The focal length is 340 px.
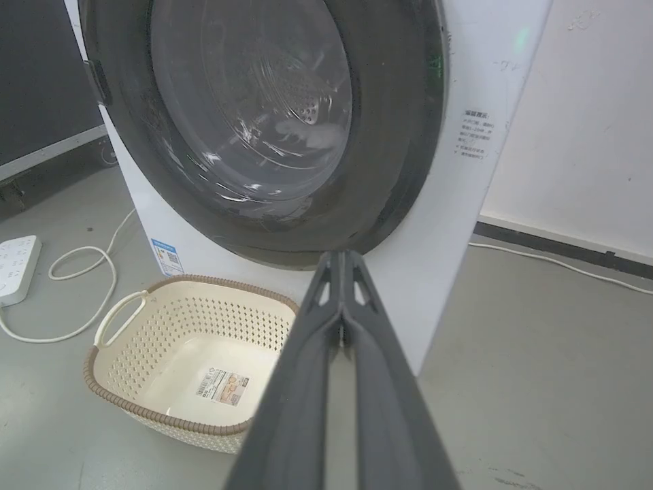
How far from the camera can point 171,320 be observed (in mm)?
641

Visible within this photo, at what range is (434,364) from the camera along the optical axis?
658mm

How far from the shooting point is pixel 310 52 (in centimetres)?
38.1

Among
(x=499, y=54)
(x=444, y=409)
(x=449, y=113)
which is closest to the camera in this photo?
(x=499, y=54)

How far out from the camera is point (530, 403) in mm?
594

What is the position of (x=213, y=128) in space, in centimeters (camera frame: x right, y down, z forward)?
(-17.5, -18.1, 51.7)

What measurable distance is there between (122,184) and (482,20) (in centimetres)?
126.7

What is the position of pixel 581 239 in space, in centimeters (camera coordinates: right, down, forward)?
(66.9, -1.5, 84.7)

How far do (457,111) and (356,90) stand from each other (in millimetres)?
101

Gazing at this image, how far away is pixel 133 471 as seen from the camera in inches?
19.89

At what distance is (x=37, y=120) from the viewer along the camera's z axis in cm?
98.2

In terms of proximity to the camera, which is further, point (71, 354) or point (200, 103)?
point (71, 354)

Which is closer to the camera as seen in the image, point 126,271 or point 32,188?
point 126,271

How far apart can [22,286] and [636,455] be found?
4.236ft

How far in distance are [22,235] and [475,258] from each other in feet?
4.29

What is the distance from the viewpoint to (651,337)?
0.70 meters

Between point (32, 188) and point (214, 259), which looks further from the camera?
point (32, 188)

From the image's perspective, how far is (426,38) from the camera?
0.865ft

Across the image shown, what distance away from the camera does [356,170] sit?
0.36 m

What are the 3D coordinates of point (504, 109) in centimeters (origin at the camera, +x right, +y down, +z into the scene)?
(16.5, -12.6, 30.2)

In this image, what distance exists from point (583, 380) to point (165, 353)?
0.81 metres

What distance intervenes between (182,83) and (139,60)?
0.196 ft

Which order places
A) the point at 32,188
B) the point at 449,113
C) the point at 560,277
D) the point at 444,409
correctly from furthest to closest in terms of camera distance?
the point at 32,188 → the point at 560,277 → the point at 444,409 → the point at 449,113
